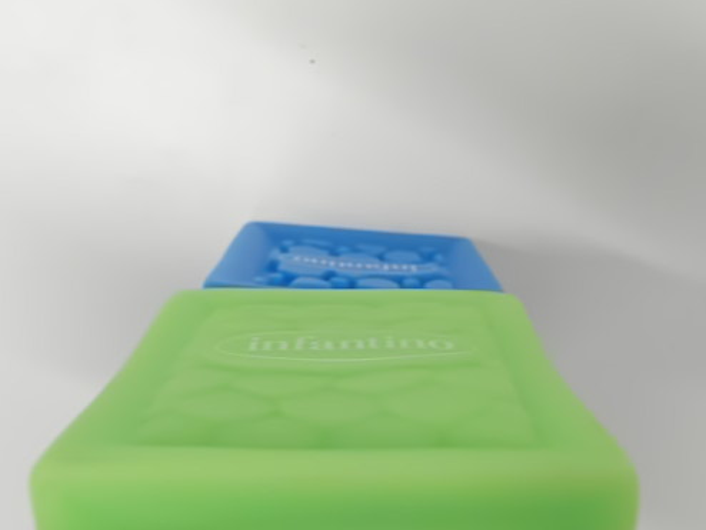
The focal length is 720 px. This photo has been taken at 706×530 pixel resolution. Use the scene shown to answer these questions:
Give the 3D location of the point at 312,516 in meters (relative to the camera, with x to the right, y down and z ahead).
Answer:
(-0.004, 0.024, 0.069)

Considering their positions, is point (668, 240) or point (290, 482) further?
point (668, 240)

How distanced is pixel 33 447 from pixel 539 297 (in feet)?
0.435

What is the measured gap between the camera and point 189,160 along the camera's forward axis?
16.6 cm

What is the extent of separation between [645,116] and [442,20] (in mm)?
50

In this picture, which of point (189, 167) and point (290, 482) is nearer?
point (290, 482)

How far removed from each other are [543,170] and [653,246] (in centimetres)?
3.2

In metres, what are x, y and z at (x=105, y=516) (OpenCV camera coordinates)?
(-0.024, 0.024, 0.069)

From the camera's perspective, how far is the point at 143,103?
0.535ft

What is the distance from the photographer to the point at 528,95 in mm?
162

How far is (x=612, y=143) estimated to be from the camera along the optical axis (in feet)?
0.539

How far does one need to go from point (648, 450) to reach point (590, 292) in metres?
0.046

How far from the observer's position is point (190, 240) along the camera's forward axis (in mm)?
171

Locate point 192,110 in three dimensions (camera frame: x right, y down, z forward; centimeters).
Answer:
(-3.6, -3.4, 16.4)

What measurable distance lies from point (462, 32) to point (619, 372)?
0.089m

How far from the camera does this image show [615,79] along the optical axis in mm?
161

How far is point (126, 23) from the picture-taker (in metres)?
0.159

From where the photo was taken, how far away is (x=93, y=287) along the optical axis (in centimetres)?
17.4

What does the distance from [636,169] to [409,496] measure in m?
0.121

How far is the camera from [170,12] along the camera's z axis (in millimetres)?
158
